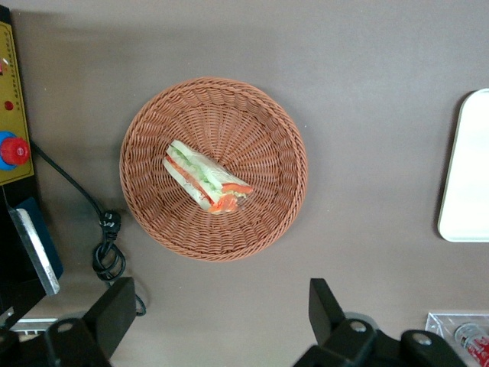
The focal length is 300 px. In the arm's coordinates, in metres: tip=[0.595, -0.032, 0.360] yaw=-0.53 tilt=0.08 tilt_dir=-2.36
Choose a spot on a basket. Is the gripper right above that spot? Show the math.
Basket: at (260, 115)
Where the gripper would land: (242, 169)
Error right in the picture ≈ 0.030 m
Error up in the picture ≈ 0.087 m
Picture right, in the arm's axes = (cos(yaw), sin(yaw)) = (cos(-0.53), sin(-0.53)) = (0.863, -0.506)
Picture up, in the arm's axes = (-sin(yaw), cos(yaw)) = (0.506, 0.863)
Move = error right * picture right + error up * picture up = 0.030 * (0.863, -0.506) + 0.087 * (0.506, 0.863) = (0.070, 0.060) m
Goal = tip + move = (0.595, -0.032) + (0.070, 0.060) = (0.665, 0.028) m
Distance to move = sqrt(0.070^2 + 0.060^2) = 0.092 m
Lined up (within 0.02 m)? 0.092 >= 0.02, so no
